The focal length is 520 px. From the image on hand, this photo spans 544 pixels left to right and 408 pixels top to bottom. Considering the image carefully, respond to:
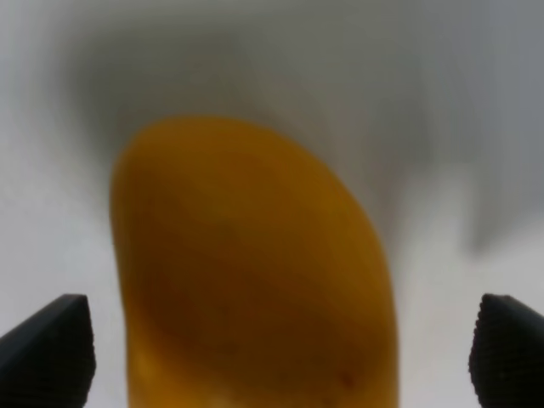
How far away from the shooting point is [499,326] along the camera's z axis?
4.29 inches

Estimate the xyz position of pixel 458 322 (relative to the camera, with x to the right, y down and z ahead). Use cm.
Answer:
(5.4, 3.4, 15.3)

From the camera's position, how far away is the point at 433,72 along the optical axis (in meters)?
0.123

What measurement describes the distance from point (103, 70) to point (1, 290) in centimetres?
6.7

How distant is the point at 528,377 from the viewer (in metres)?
0.099

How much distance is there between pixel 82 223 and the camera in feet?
0.441

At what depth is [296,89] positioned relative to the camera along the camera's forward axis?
123 mm

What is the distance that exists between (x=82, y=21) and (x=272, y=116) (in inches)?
1.87

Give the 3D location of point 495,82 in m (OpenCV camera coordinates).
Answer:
(0.053, -0.029, 0.125)

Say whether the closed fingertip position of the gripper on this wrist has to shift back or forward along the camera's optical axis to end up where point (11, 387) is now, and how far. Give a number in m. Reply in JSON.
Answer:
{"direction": "back", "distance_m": 0.036}

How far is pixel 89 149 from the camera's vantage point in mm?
127

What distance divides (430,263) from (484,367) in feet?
0.114

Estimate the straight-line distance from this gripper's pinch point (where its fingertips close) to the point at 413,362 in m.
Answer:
0.057

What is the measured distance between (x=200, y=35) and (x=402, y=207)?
0.067m

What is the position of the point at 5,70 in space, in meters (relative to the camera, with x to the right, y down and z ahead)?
(-0.061, -0.031, 0.119)

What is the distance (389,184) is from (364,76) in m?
0.029

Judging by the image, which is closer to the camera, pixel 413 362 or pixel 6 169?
pixel 6 169

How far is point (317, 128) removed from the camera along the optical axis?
0.127 metres

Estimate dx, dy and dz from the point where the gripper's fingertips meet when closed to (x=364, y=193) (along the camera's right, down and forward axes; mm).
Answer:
(21, -33, 15)

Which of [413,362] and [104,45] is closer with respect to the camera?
[104,45]

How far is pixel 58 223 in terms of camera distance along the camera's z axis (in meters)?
0.134

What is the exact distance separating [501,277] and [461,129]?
46 mm

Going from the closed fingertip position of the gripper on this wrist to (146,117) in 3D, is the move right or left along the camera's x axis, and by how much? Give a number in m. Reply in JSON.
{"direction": "left", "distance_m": 0.033}

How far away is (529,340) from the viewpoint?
98mm
